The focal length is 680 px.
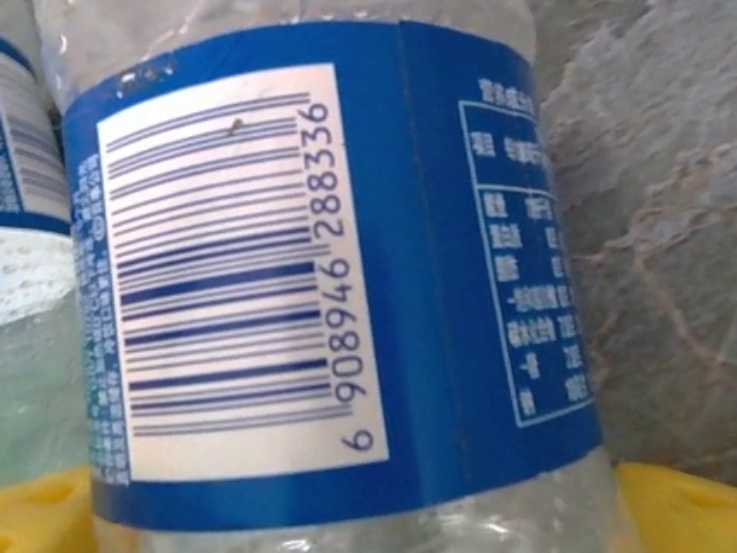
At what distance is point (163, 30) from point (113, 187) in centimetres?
1.6

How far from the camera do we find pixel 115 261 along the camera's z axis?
6.5 centimetres

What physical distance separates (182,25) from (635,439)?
3.08 inches

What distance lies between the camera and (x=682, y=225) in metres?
0.09

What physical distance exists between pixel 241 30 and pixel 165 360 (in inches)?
1.21

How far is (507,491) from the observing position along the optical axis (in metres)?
0.06

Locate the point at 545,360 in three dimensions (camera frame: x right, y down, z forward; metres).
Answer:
(0.018, 0.008, 0.068)

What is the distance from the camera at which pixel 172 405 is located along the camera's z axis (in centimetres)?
6.1

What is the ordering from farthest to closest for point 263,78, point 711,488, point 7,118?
point 7,118 → point 711,488 → point 263,78

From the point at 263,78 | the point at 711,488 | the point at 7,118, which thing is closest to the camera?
the point at 263,78

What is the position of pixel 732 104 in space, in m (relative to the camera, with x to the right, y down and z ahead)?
(0.048, -0.022, 0.086)

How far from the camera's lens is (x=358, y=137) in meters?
0.06

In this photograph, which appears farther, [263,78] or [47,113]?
[47,113]

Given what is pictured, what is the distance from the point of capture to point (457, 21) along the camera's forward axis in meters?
0.07

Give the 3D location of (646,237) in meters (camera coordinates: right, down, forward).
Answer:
(0.038, -0.005, 0.092)

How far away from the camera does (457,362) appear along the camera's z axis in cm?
6.2

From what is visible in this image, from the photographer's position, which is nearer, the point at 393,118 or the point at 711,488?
the point at 393,118

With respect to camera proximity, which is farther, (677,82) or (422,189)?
(677,82)

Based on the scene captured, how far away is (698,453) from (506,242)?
4.7 centimetres

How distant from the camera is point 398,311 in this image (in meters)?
0.06

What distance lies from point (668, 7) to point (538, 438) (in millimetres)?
62

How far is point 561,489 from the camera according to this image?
6.7 centimetres

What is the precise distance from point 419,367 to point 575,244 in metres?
0.05
